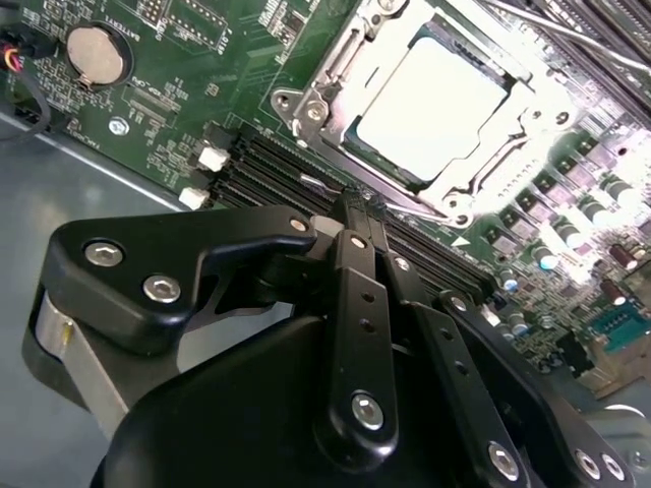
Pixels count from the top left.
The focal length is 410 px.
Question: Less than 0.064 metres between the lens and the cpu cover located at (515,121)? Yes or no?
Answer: no

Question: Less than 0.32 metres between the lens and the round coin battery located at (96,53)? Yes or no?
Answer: yes

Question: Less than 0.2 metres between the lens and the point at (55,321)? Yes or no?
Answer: yes

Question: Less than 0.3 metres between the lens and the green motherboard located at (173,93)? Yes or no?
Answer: yes

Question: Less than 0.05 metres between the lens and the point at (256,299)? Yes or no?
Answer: no

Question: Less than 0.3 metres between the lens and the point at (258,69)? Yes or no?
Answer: yes

